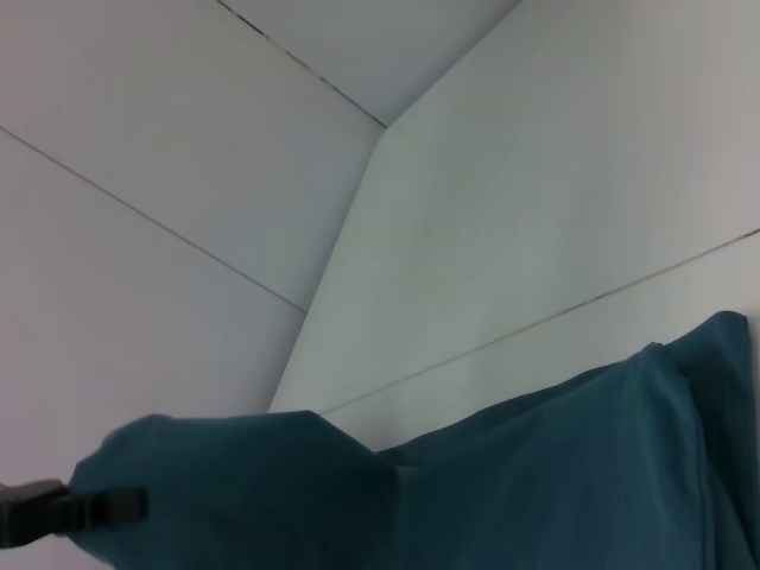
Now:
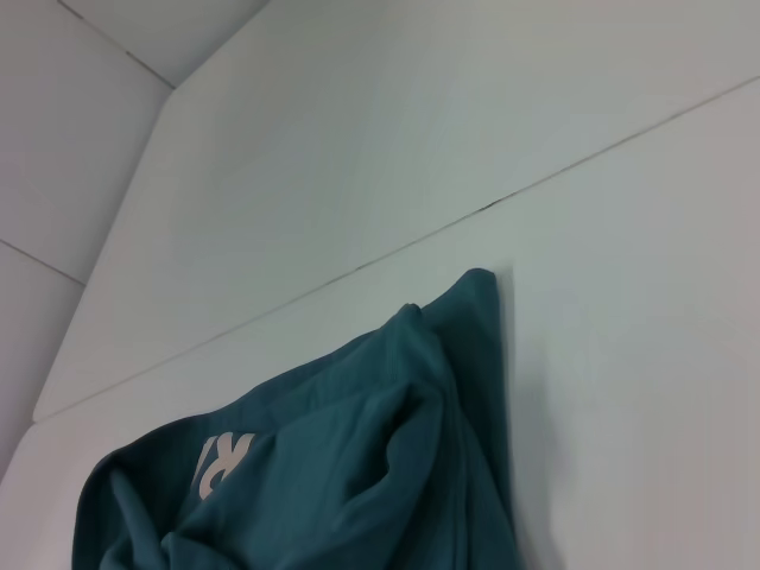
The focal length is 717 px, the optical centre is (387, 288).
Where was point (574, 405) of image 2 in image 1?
out of view
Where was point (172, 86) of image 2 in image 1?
[385, 125]
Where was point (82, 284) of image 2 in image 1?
[304, 311]
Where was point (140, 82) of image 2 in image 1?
[356, 124]
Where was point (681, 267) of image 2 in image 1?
out of view
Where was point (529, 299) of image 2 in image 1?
out of view
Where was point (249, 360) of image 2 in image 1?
[473, 389]
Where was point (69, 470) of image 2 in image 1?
hidden
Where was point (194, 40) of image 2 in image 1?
[406, 82]
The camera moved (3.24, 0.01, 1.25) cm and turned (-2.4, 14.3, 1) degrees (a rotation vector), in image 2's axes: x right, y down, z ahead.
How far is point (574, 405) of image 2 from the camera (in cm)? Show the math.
In image 1: out of view, so can't triangulate
Depth by eye ≈ 31.3 cm
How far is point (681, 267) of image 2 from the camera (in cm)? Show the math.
In image 1: out of view, so can't triangulate
Depth by eye ≈ 31.0 cm
